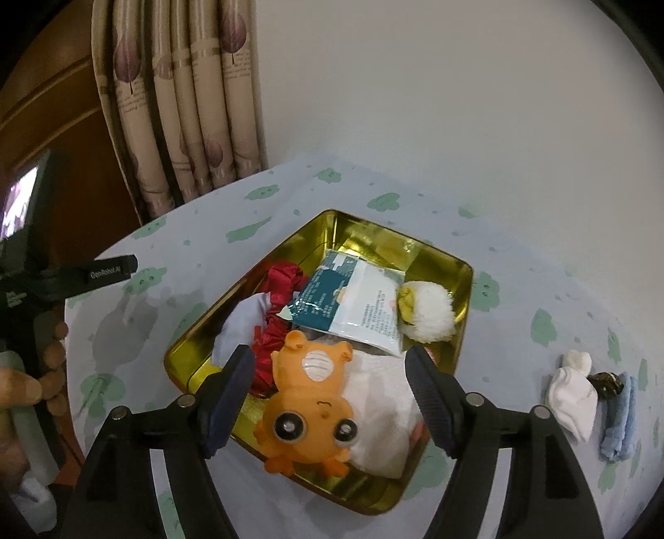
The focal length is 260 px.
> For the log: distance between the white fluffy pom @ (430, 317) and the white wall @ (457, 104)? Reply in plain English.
Straight-line distance, the white fluffy pom @ (430, 317) to the white wall @ (457, 104): 0.337 m.
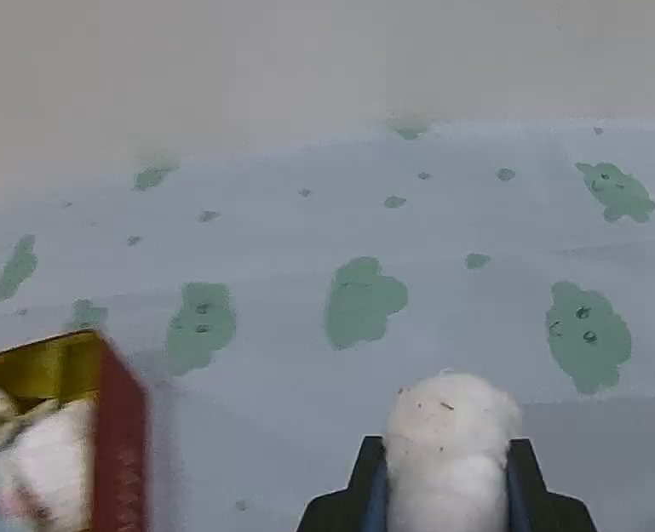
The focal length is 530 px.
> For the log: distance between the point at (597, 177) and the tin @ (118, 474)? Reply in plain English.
Straight-line distance, the point at (597, 177) to the tin @ (118, 474): 0.331 m.
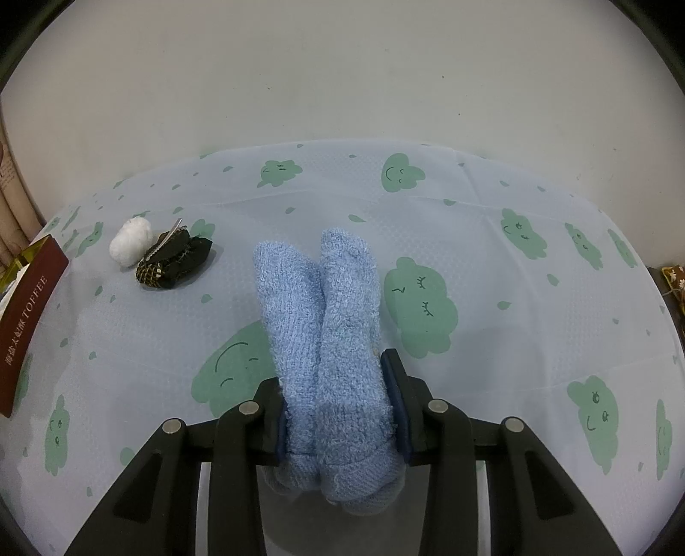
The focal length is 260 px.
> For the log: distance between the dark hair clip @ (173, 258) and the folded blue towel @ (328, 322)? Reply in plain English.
Straight-line distance, the dark hair clip @ (173, 258) to the folded blue towel @ (328, 322): 0.133 m.
